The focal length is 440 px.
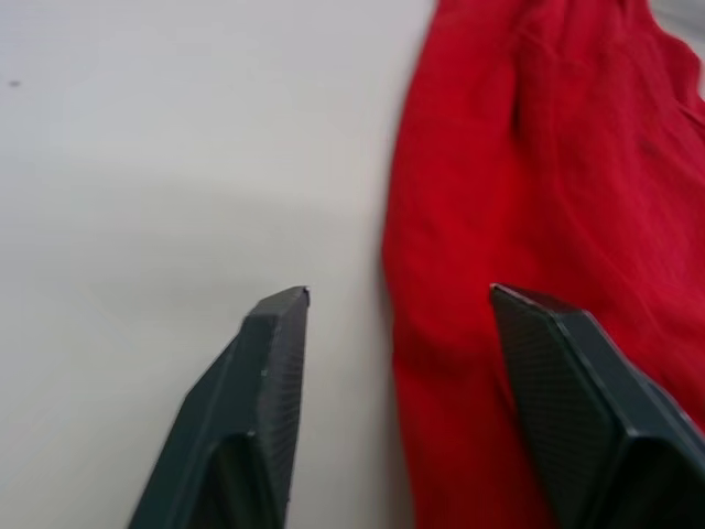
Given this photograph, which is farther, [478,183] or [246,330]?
[478,183]

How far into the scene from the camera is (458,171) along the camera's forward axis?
13.8 cm

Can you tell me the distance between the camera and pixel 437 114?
15.4 cm

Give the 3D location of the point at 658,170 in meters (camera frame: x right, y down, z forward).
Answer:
(0.113, -0.034, 0.159)

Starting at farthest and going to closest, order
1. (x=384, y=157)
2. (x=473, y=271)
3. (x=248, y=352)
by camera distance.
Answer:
(x=384, y=157), (x=473, y=271), (x=248, y=352)

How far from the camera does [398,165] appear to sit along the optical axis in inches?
5.72

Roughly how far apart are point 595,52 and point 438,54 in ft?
0.235

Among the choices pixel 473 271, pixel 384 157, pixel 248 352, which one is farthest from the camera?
pixel 384 157

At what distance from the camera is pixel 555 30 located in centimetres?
18.9

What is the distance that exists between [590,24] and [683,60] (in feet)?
0.161

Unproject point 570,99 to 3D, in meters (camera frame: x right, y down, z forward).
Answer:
(0.086, -0.064, 0.169)

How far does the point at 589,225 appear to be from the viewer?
12.9cm

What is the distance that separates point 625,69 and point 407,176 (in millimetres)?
127

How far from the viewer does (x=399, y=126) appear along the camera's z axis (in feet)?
0.540

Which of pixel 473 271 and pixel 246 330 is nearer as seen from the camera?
pixel 246 330

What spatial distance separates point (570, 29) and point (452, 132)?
0.098 m

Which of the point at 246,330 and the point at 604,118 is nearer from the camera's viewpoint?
the point at 246,330

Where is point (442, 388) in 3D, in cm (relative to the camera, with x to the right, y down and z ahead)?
(1.9, 2.6, 9.0)

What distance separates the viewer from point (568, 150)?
0.151m

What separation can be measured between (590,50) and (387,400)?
0.596ft

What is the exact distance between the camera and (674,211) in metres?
0.144

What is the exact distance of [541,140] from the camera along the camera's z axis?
15.1 cm

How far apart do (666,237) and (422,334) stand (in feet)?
0.306
